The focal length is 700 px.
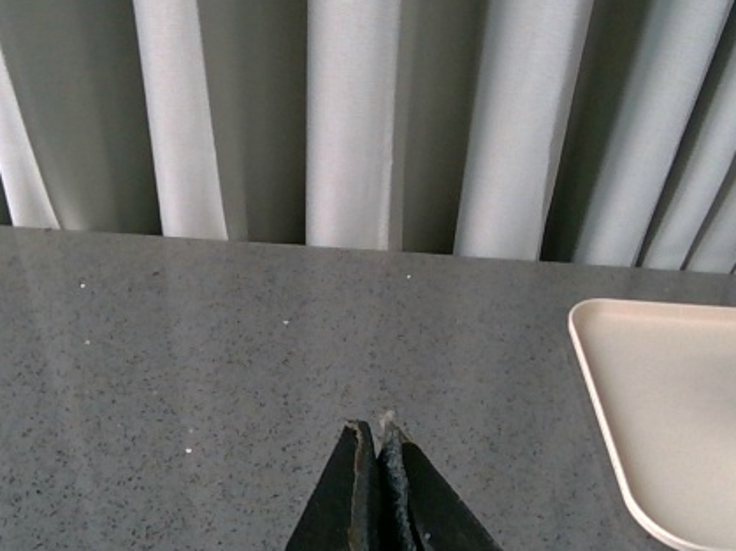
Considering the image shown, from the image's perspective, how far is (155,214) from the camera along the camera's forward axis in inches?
26.19

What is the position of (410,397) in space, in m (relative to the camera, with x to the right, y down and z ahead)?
(0.027, 0.080, 0.458)

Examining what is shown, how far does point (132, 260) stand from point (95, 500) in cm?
26.3

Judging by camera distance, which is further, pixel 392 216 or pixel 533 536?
pixel 392 216

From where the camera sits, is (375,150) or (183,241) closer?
(375,150)

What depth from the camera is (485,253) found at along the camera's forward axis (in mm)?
629

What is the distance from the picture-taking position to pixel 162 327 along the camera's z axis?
505 mm

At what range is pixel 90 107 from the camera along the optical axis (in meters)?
0.572

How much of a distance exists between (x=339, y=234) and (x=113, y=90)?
228mm

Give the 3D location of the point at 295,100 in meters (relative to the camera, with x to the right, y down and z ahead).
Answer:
(-0.060, -0.144, 0.581)

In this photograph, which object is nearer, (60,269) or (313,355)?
(313,355)

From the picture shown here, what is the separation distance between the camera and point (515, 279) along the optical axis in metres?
0.596

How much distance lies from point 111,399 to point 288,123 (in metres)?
0.277

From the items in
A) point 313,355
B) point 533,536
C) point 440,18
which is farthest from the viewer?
point 440,18

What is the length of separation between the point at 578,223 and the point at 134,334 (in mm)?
385

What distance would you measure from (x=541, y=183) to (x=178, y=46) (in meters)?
0.303

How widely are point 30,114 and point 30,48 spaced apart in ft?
0.171

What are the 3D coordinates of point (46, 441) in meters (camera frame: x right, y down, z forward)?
(-0.192, 0.099, 0.399)

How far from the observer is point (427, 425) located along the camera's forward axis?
437 millimetres

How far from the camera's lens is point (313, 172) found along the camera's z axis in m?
0.590

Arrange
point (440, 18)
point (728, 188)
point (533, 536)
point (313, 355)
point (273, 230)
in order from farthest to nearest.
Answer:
1. point (273, 230)
2. point (728, 188)
3. point (440, 18)
4. point (313, 355)
5. point (533, 536)

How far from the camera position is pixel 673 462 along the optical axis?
42.4 centimetres

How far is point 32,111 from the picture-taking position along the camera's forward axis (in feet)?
1.755
